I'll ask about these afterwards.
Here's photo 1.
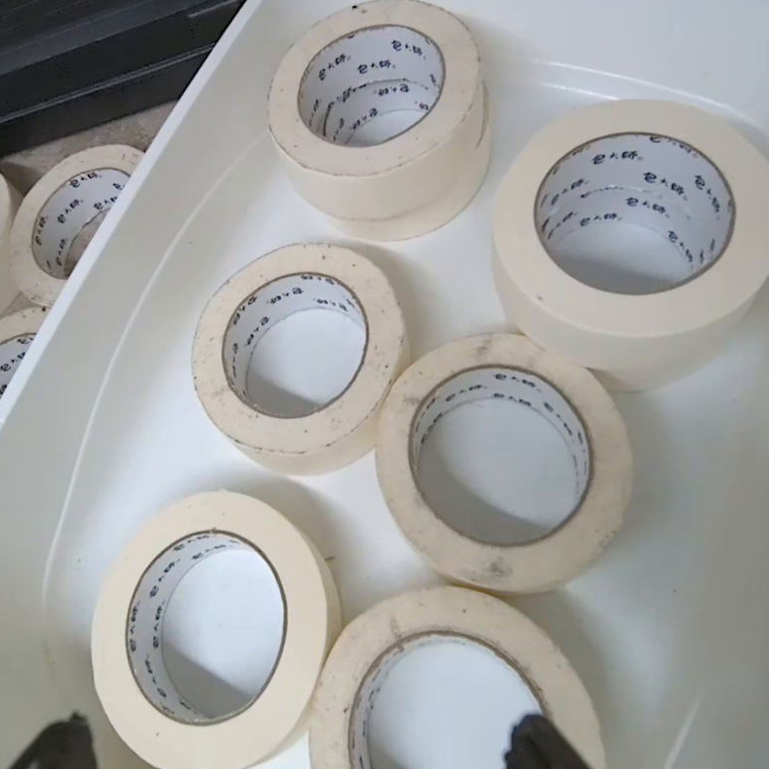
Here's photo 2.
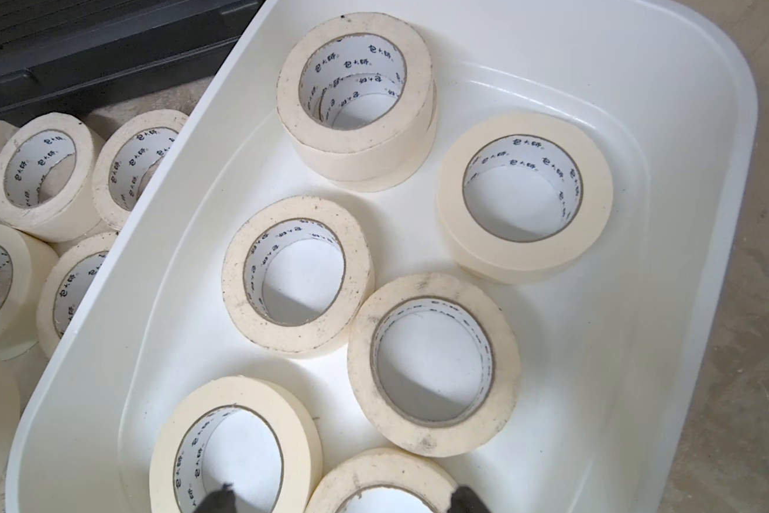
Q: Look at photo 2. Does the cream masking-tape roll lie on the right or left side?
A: Right.
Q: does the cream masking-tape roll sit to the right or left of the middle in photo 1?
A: Right.
